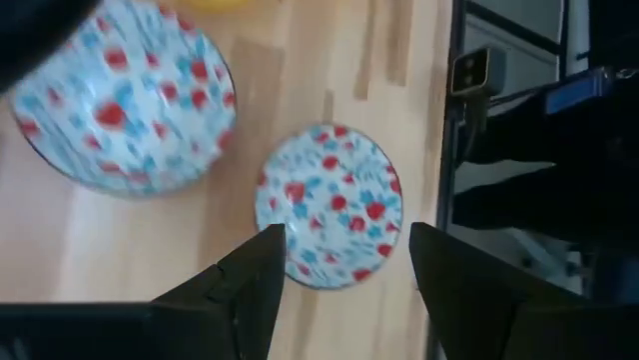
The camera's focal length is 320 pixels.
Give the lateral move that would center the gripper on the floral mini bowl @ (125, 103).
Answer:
It comes to 15.3 cm left.
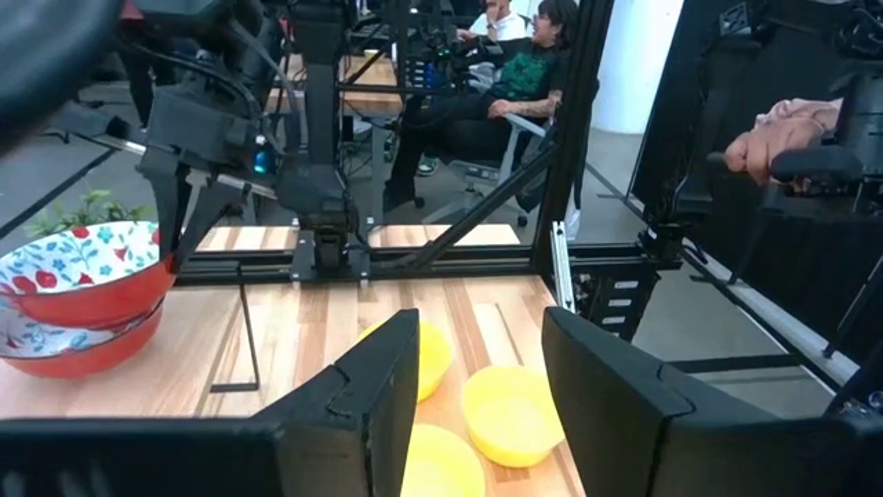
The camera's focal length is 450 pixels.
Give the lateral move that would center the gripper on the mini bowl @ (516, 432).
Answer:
It comes to 7.0 cm right.
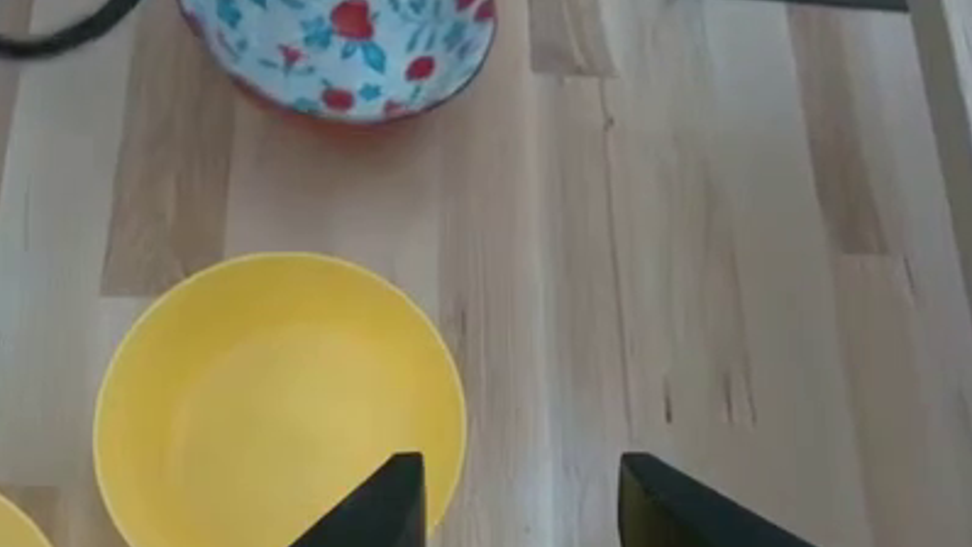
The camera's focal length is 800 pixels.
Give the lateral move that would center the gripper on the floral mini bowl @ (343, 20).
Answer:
It comes to 5.4 cm left.
